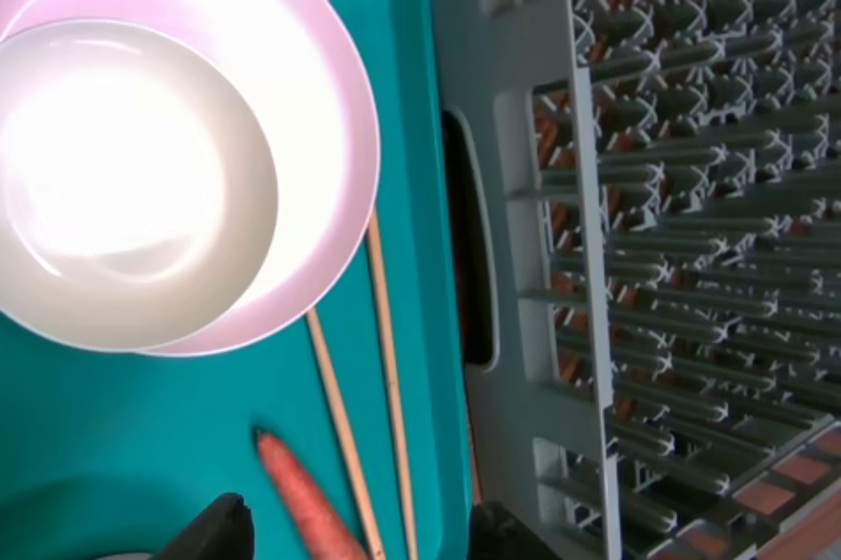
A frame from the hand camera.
In the wrist camera frame, the gripper points at the plate at pixel column 276, row 43 by going up.
Right now, the teal tray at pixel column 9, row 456 is 22.1 centimetres from the gripper tips.
Moving straight along its axis, the tool tip reaches the level of the plate at pixel column 276, row 43 after 22.8 centimetres.
The arm's lateral step to align the jaws with the plate at pixel column 276, row 43 is 4.0 centimetres to the left.
